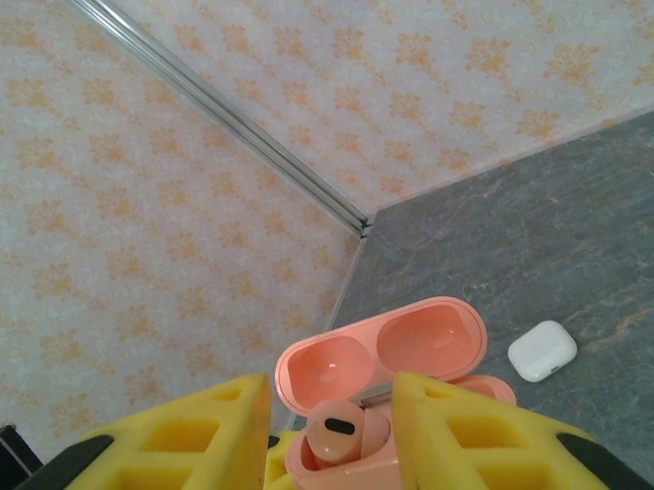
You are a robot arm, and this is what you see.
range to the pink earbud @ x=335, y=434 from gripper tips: 0.016m
